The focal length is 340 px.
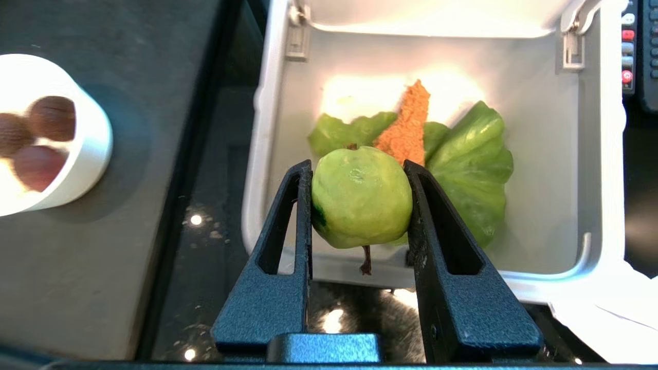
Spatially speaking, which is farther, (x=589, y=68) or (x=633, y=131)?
(x=633, y=131)

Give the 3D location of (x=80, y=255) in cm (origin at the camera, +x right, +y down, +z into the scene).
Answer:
(-20.2, 5.3, 26.6)

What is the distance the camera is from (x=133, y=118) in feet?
0.925

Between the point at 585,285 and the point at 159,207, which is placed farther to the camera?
the point at 159,207

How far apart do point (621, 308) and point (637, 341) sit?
0.022m

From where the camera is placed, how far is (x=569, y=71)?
0.159m

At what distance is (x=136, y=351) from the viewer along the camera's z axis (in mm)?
253

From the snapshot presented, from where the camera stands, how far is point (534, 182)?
0.191 m

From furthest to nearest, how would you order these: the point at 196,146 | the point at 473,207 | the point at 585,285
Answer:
the point at 196,146 > the point at 473,207 > the point at 585,285

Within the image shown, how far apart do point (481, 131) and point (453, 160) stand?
2.6 cm

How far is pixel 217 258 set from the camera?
0.264 metres

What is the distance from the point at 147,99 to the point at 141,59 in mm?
39

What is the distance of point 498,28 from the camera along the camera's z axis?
6.75 inches

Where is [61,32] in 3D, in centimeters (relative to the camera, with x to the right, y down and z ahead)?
(-24.6, -14.4, 30.2)

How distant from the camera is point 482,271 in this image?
0.259 ft

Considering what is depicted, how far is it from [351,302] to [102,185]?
224mm

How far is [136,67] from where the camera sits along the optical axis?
11.42 inches
